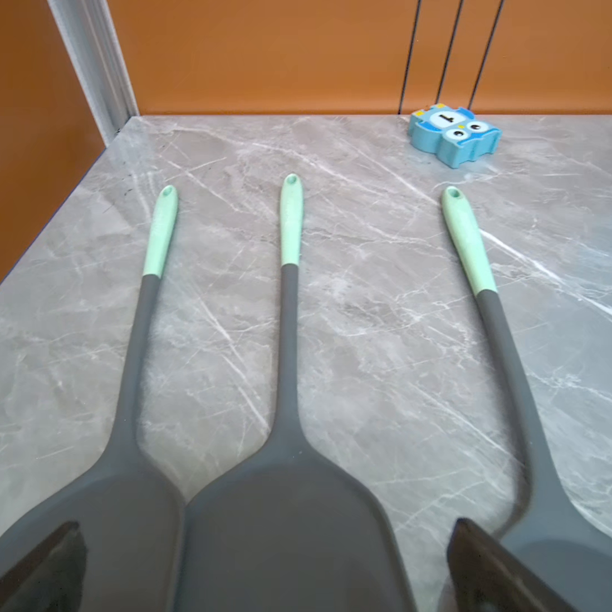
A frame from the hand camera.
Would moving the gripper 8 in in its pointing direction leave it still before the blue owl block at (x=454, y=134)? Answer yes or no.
Yes.

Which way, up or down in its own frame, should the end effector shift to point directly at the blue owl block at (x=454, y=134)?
Up.

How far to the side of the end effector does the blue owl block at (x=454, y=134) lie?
Right by 16.0 cm.

